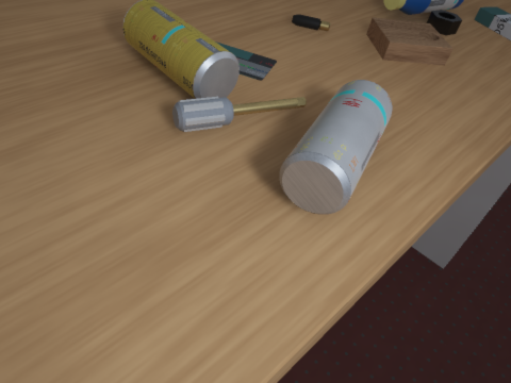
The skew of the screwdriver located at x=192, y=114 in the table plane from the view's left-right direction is 24°.
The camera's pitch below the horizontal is 43°.
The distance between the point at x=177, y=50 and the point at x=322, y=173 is 18.8 centimetres.
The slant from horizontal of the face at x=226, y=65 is 90°.
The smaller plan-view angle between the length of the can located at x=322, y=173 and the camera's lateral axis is 64°.
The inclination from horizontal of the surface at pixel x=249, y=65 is 0°.
